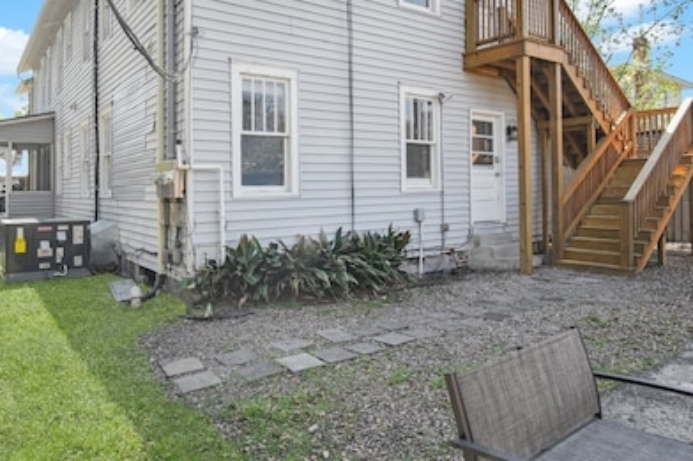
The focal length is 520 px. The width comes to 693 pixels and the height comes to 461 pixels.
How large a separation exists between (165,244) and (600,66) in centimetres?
908

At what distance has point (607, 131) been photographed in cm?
1080

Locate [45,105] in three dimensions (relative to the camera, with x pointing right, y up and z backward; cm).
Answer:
(-1021, 425, -1630)

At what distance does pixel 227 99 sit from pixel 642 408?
18.0 feet

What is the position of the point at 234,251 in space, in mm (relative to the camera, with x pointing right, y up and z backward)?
(-1468, -254, -6607)

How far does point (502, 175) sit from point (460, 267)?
2277 millimetres

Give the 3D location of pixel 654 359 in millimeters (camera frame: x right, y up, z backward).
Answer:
(2569, -1056, -4716)

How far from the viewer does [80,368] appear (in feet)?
13.6

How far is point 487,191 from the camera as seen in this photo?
33.9 feet

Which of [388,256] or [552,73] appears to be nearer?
[388,256]

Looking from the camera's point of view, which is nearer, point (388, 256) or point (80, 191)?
point (388, 256)

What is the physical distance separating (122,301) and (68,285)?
1.70 m

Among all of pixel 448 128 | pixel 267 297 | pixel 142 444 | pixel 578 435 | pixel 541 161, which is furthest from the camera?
pixel 541 161

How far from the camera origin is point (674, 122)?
9831 millimetres

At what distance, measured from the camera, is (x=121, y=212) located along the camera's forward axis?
8965 millimetres

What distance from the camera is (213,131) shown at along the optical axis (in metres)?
6.60

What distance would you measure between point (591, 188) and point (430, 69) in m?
3.77

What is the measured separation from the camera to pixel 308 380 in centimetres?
405

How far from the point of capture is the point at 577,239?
960cm

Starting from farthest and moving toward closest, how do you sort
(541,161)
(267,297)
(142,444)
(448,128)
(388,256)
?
(541,161) > (448,128) > (388,256) > (267,297) > (142,444)

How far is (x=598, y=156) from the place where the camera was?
32.7ft

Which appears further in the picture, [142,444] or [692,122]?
[692,122]

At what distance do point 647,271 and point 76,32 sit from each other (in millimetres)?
13182
